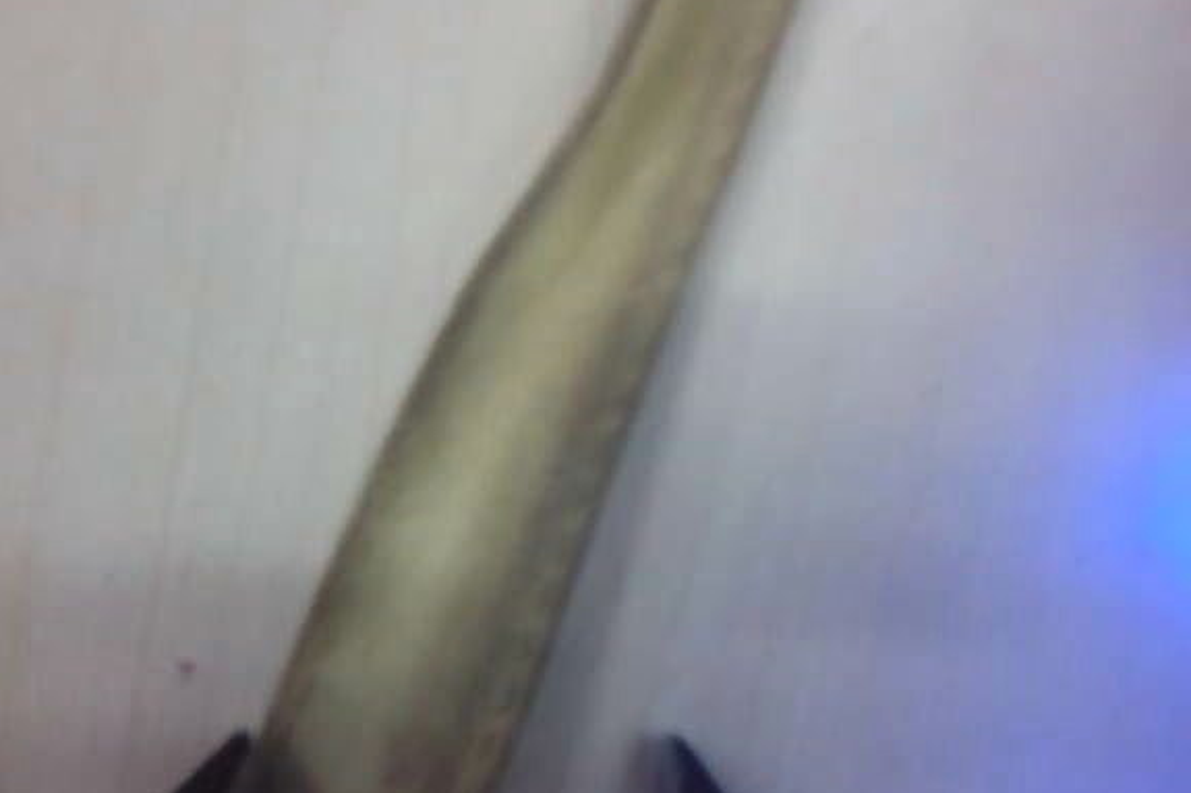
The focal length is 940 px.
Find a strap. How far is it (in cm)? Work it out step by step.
Pixel: (549, 355)
Edge pixels: (440, 338), (631, 418)
Apparent size = sqrt((631 - 440)^2 + (418 - 338)^2) = 207 px
Physical size ≈ 2.3 cm
Depth = focal length * physical size / apparent size = 940 * 2.3 / 207 = 10.4 cm
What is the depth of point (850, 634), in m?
0.104
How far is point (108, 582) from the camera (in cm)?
10.5
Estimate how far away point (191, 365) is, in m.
0.106
